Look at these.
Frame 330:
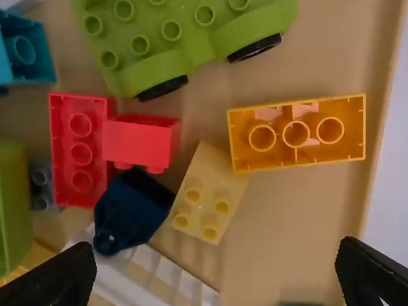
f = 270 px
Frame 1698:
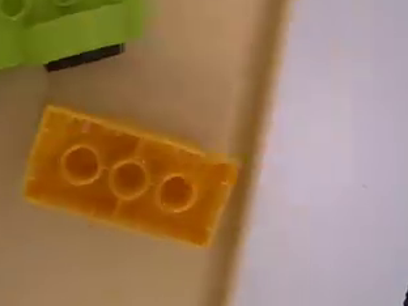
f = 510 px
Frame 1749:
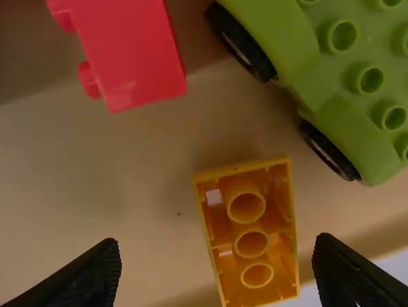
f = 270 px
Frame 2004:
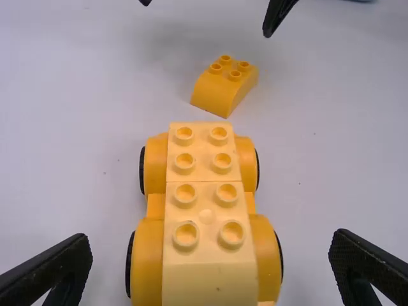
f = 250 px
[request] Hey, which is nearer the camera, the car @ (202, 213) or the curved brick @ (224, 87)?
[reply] the car
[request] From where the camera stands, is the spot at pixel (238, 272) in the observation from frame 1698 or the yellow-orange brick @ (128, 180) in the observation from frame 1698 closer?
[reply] the yellow-orange brick @ (128, 180) in the observation from frame 1698
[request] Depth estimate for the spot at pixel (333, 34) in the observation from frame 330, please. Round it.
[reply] about 0.14 m
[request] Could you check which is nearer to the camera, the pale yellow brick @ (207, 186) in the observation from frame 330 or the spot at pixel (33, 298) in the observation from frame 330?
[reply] the spot at pixel (33, 298) in the observation from frame 330
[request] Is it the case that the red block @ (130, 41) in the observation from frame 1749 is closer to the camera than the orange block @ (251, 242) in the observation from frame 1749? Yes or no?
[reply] yes
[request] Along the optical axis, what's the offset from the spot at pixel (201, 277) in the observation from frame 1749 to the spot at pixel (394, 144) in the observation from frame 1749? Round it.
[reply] about -0.04 m
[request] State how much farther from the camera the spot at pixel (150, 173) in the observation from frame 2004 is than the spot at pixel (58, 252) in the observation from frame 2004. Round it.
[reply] about 0.04 m
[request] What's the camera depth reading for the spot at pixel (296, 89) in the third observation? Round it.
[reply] about 0.08 m
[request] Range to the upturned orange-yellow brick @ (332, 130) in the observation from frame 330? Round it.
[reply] about 0.13 m
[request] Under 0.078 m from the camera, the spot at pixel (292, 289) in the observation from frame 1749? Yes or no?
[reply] no
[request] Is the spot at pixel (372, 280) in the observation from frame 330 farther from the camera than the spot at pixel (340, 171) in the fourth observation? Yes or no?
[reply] no
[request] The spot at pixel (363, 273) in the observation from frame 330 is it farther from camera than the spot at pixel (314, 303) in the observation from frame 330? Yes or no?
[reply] no
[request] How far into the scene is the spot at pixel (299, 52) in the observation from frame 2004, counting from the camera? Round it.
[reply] about 0.27 m
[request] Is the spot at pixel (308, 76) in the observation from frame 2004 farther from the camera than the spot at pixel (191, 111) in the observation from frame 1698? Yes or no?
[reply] yes
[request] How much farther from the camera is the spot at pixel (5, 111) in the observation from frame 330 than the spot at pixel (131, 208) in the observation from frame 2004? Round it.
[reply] 0.03 m
